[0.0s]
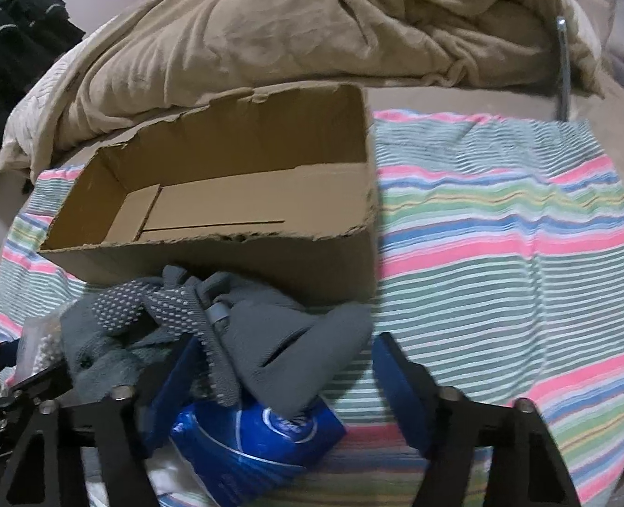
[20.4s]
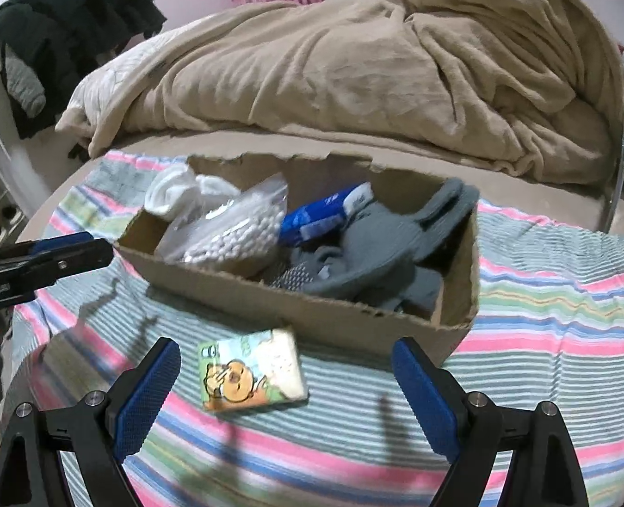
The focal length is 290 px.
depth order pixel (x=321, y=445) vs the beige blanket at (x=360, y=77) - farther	the beige blanket at (x=360, y=77)
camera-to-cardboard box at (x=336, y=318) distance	146 mm
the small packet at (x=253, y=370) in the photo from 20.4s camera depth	155 mm
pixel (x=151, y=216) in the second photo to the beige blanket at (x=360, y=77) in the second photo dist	339 mm
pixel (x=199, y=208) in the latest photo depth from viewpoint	210 mm
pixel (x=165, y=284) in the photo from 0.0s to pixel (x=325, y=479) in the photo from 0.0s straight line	121 mm
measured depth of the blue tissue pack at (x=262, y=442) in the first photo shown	106 mm
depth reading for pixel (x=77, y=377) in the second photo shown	158 mm
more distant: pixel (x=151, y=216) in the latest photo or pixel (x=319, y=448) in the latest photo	pixel (x=151, y=216) in the latest photo
